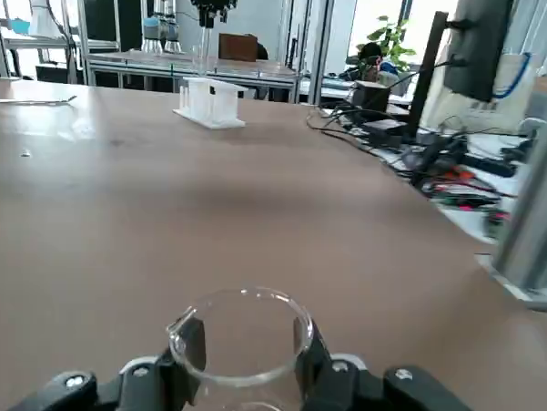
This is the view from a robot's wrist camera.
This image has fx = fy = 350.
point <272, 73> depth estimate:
198.9 cm
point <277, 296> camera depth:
21.5 cm
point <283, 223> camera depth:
41.8 cm
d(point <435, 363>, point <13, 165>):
57.2 cm
